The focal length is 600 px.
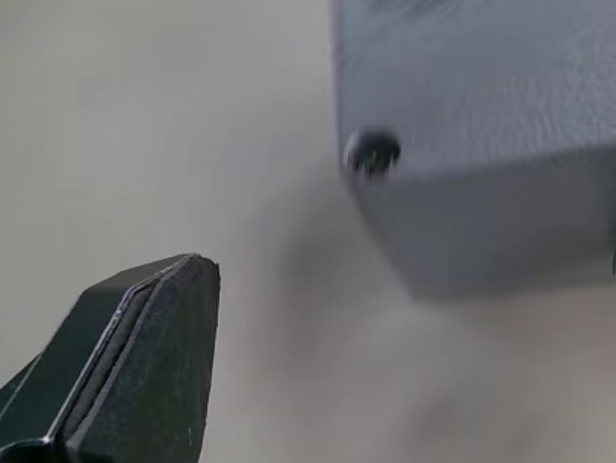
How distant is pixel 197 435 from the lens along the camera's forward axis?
3.52 inches

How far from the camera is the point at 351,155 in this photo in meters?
0.08

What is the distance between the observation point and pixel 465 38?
0.268 ft

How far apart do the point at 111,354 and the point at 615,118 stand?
0.07 m

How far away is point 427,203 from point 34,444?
0.05 meters

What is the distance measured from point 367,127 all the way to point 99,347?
1.65 inches

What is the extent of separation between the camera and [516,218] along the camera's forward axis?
0.09 metres

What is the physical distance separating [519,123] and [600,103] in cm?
1.0

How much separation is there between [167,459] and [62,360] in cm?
1.9

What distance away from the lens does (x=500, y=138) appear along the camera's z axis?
0.234ft

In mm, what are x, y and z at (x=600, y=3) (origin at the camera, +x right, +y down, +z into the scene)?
(39, -31, 77)

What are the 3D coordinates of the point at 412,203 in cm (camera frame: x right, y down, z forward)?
(1.4, -0.4, 7.9)

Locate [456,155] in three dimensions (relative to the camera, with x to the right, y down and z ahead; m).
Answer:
(0.018, -0.009, 0.072)

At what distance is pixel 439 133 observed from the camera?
0.243 feet

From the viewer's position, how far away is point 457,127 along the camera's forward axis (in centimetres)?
7.4

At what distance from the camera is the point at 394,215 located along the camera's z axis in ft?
0.27

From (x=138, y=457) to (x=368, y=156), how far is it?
4.4cm

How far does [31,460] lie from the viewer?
2.31 inches
